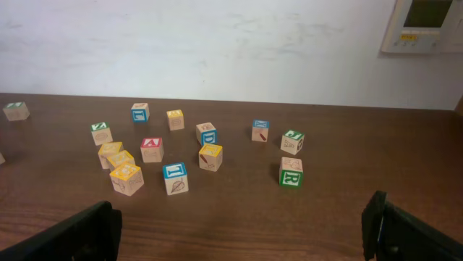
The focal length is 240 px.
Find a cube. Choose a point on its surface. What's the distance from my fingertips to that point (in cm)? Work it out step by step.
Where the fingertips would meet: pixel (228, 216), depth ≈ 9.5 cm
Cube: pixel (151, 148), depth ≈ 38.3 cm
Ahead = object depth − fingertip depth = 38.3 − 9.5 = 28.8 cm
Right of the fingertips ≈ -12.7 cm
Down from the fingertips ≈ -0.5 cm
Total distance = √(ahead² + right² + down²) = √(28.8² + (-12.7)² + (-0.5)²) = 31.5 cm
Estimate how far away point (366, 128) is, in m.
0.515
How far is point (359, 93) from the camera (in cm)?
59.7
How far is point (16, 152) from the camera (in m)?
0.408
